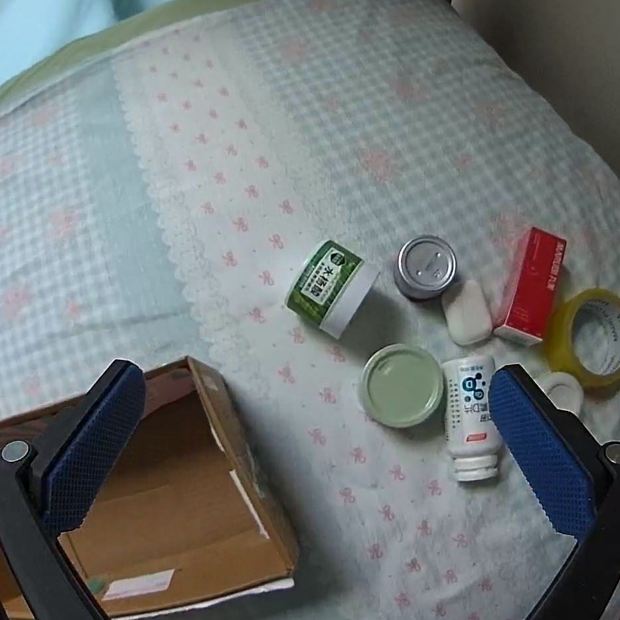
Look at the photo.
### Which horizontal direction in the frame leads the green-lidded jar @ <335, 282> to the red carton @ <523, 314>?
Right

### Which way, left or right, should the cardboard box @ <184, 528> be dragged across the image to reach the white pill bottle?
Right

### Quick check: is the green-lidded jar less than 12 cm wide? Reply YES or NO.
YES

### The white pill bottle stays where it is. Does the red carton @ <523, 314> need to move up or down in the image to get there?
Down

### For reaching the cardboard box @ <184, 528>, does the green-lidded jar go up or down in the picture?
Down

